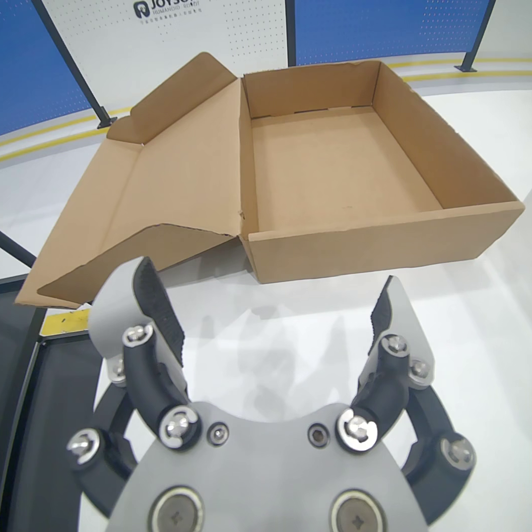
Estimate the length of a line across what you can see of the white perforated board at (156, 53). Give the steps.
True span ≈ 129.1 cm
Edge pixels: (71, 53), (286, 53)
Span in pixels = 286 - 71 = 215 px
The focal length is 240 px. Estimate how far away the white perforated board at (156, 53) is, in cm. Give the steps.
Distance from the camera = focal length * true span / span in pixels = 240 * 129.1 / 215 = 144.1 cm
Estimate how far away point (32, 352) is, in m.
0.370
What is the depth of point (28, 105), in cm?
140.7
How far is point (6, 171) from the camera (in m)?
1.371
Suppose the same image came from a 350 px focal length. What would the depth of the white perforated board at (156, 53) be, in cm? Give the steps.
Distance from the camera = focal length * true span / span in pixels = 350 * 129.1 / 215 = 210.2 cm
